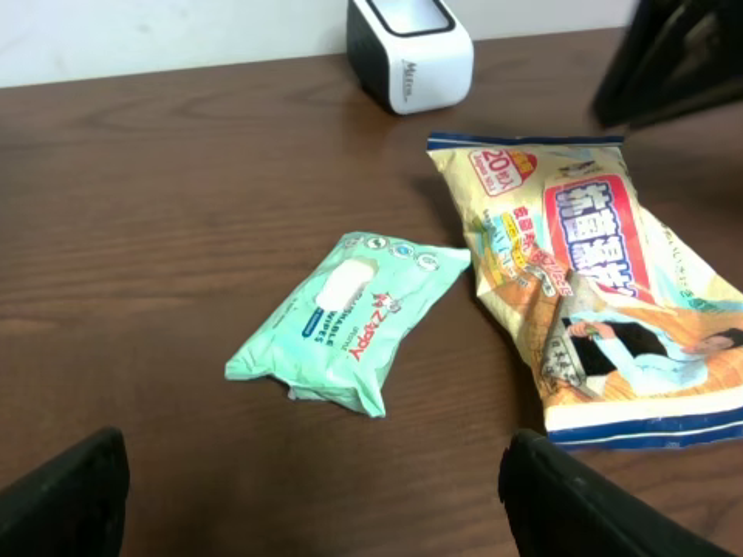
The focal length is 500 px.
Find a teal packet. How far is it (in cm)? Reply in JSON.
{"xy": [324, 345], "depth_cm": 24.4}
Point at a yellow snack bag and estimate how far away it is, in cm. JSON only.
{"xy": [664, 362], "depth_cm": 21.3}
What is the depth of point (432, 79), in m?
0.45
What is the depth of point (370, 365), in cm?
23.5
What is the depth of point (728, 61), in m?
0.16
